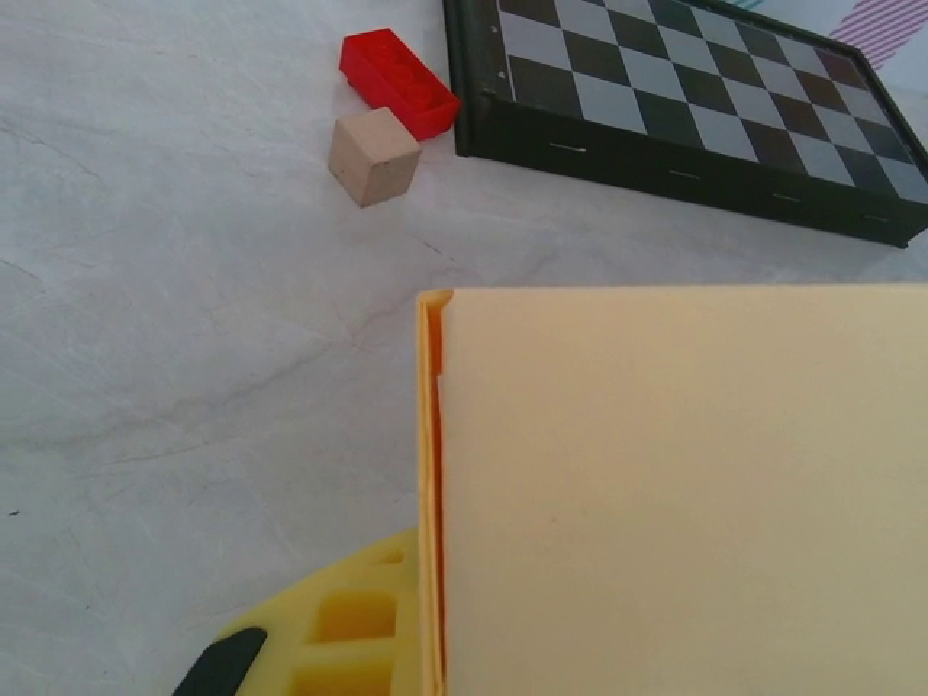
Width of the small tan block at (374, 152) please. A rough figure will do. 4 centimetres
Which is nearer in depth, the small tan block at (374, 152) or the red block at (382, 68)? the small tan block
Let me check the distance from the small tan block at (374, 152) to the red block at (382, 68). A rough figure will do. 7 centimetres
